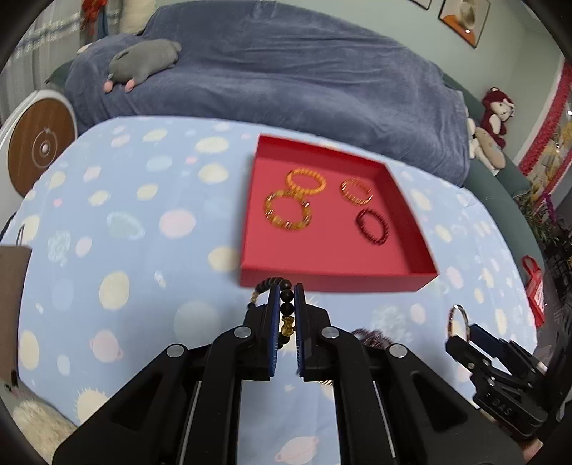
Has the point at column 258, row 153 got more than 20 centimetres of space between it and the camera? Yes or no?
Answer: yes
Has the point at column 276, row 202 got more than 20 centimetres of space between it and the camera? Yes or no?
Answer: yes
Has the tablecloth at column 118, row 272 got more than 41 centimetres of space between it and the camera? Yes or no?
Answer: no
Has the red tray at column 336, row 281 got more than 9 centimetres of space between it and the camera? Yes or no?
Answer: yes
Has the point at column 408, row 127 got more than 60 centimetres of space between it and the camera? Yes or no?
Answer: yes
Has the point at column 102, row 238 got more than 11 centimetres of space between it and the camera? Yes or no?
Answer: yes
